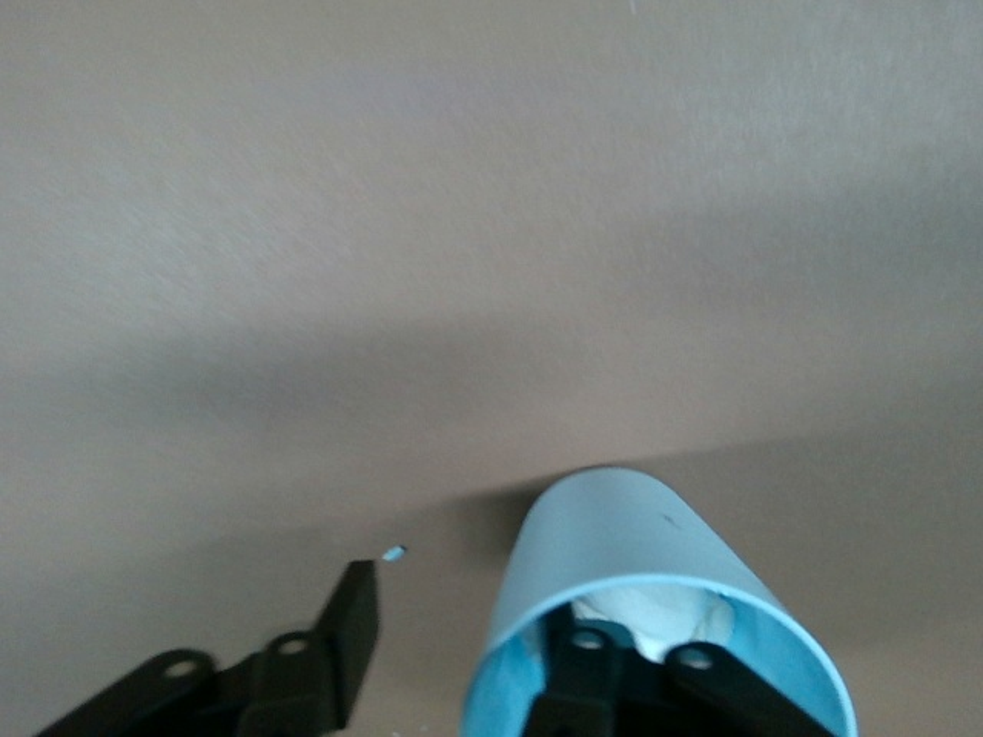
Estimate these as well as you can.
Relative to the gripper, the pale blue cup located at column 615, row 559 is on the right.
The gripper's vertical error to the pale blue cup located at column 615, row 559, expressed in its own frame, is 24 mm up.
